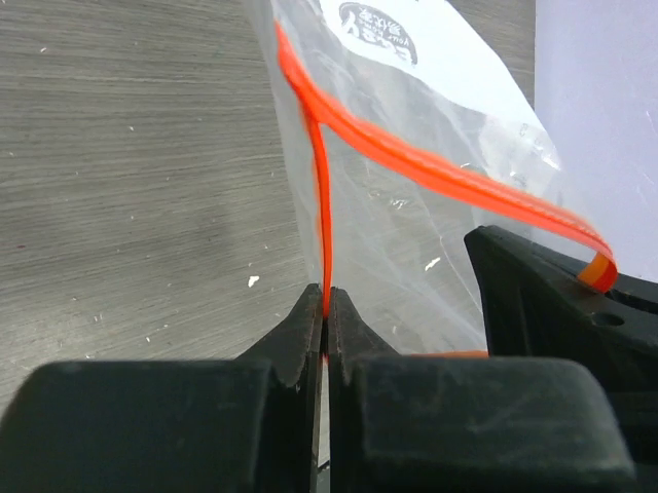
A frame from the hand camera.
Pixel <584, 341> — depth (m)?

0.142 m.

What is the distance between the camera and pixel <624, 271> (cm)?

The camera is 61.5 cm from pixel <624, 271>.

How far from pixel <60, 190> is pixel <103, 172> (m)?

Somewhere around 0.025 m.

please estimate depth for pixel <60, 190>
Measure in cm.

I'd say 21.8 cm.

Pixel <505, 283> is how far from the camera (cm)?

It's roughly 18.3 cm from the lens.

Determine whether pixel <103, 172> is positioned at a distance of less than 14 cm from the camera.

no

